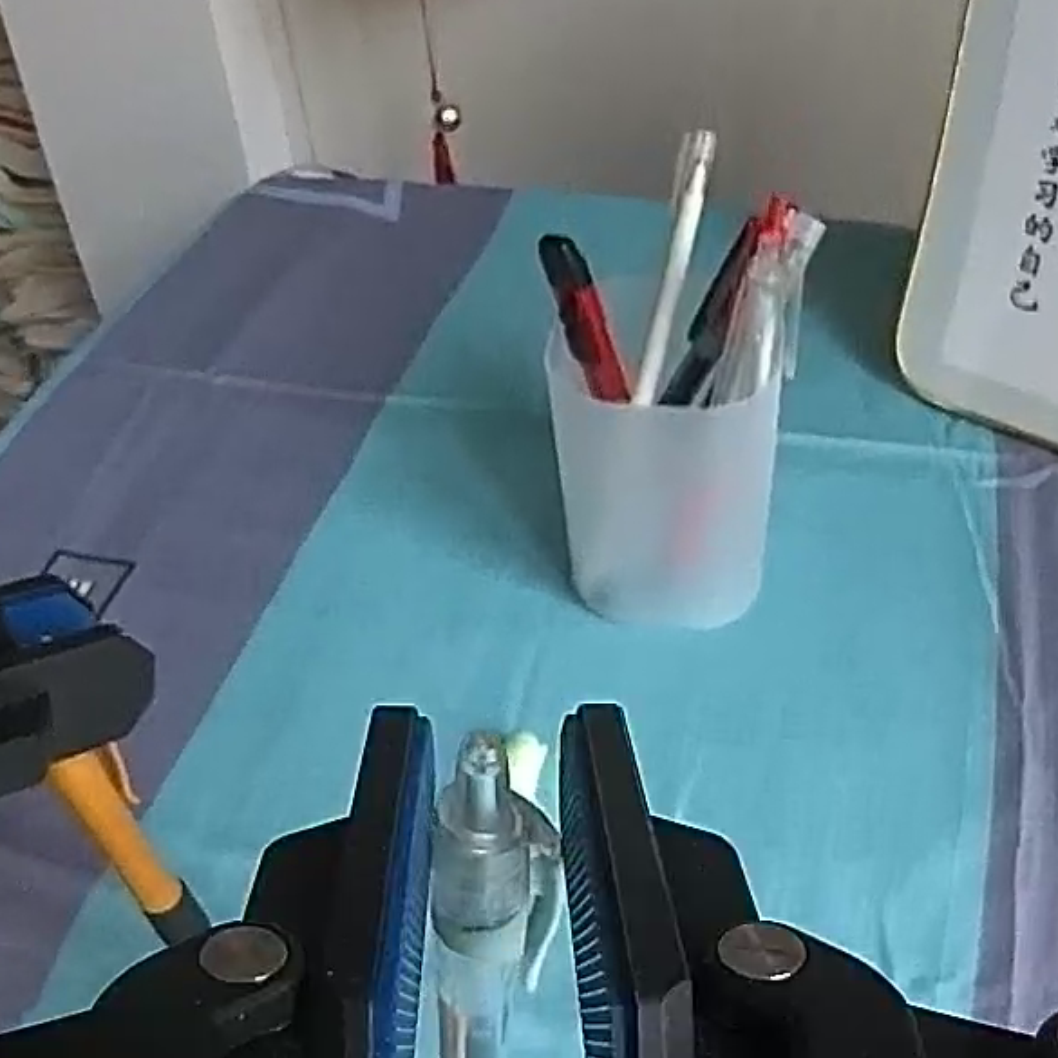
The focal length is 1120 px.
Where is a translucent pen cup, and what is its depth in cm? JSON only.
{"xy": [666, 492], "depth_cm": 32.0}
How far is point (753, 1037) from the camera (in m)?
0.072
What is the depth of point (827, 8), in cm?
65.7
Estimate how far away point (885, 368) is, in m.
0.449
